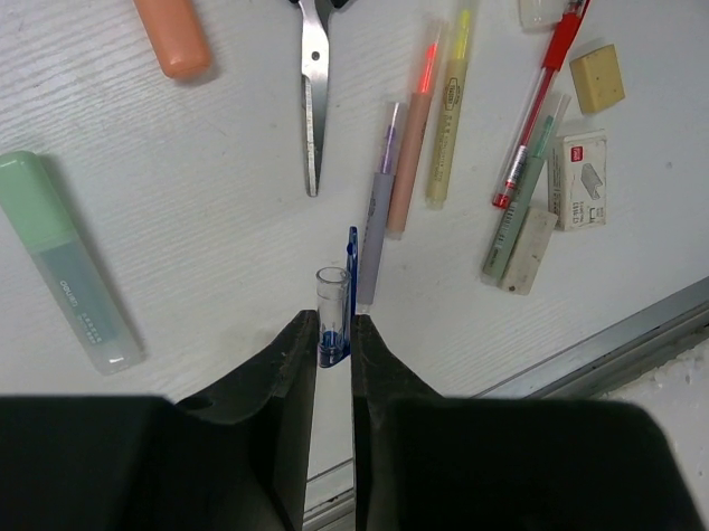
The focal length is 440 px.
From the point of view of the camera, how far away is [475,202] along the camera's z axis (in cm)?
26.5

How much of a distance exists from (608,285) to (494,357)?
94mm

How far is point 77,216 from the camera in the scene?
0.219m

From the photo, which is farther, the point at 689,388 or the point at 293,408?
the point at 689,388

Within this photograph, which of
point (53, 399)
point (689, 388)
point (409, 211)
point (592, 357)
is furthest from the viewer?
point (689, 388)

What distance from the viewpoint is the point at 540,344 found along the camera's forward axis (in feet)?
0.982

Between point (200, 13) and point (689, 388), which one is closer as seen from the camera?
point (200, 13)

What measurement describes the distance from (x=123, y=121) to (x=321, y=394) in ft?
0.614

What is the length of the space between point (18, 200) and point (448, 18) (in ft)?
0.769

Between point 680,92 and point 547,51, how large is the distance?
0.101m

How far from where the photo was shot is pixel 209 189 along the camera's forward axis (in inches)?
9.05

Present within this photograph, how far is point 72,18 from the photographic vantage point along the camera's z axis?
0.200 m

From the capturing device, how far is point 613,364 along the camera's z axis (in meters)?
0.323

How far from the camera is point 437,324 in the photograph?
278 millimetres

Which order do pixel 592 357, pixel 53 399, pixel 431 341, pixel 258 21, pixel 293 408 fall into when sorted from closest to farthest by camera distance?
pixel 53 399, pixel 293 408, pixel 258 21, pixel 431 341, pixel 592 357

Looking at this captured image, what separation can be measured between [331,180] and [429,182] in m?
0.057

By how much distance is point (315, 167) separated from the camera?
23.7cm

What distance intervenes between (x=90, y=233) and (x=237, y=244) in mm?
74

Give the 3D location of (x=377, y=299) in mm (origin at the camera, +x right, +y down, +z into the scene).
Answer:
(14, 20, 265)

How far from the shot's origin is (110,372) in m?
0.229

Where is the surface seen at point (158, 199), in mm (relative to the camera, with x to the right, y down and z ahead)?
(-102, -34, 225)

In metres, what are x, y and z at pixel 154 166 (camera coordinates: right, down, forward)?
(-0.102, -0.051, 0.221)

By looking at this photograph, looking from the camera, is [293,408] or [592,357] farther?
[592,357]
